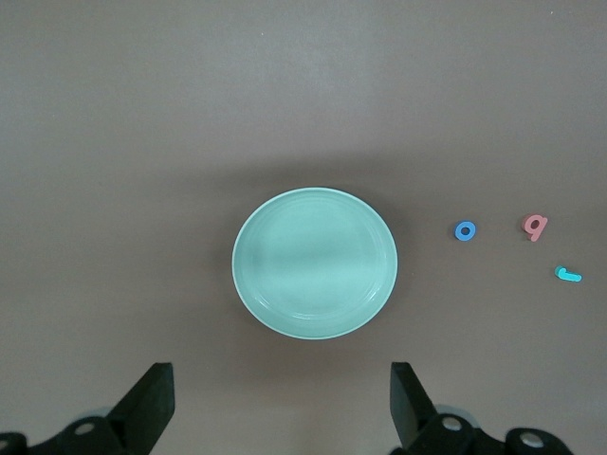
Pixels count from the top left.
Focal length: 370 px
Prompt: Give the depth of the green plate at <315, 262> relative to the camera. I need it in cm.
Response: Approximately 46.0 cm.

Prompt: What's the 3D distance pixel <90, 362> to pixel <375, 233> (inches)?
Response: Approximately 16.8 in.

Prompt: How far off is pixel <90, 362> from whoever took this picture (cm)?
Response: Approximately 50.5 cm.

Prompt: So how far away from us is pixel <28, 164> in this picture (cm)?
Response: Approximately 42.3 cm.

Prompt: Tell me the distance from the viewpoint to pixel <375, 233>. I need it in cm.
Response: Approximately 43.9 cm.

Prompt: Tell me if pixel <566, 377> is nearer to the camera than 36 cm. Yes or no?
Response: No.

